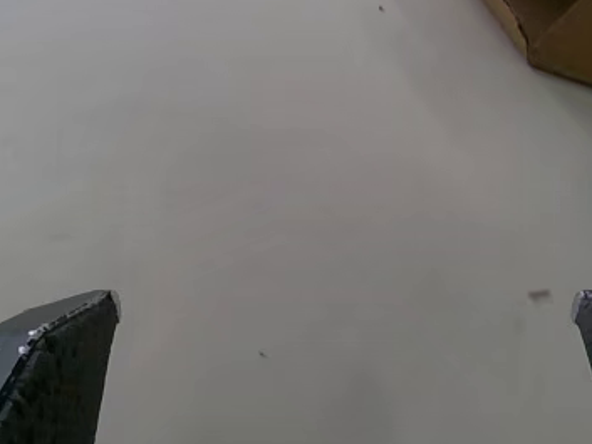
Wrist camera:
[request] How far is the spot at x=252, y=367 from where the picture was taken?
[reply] ~116 mm
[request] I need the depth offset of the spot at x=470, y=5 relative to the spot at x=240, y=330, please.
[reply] ~80 mm
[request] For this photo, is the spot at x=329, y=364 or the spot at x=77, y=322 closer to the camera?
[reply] the spot at x=77, y=322
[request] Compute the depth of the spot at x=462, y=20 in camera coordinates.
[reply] ~195 mm
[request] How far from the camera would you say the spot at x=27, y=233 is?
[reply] ~121 mm
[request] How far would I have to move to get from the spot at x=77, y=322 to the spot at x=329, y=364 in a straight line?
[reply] ~55 mm
